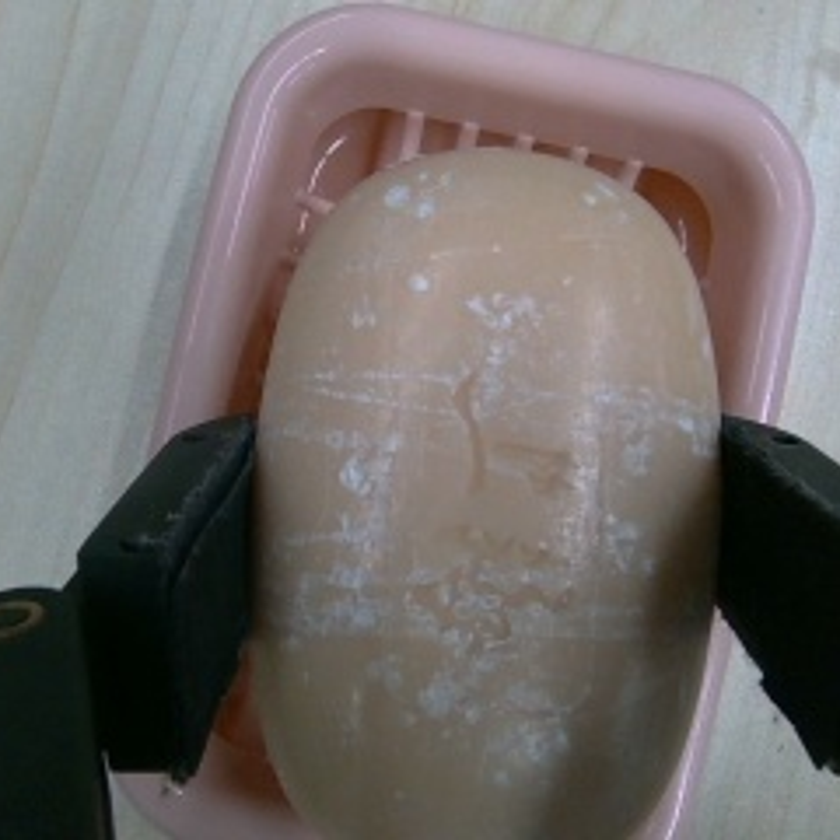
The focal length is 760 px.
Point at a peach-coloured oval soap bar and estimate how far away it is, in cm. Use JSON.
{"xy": [488, 516], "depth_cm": 7.7}
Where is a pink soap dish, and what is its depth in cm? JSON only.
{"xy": [383, 82], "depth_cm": 12.1}
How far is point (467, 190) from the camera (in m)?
0.085
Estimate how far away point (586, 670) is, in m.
0.077
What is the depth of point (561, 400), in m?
0.078
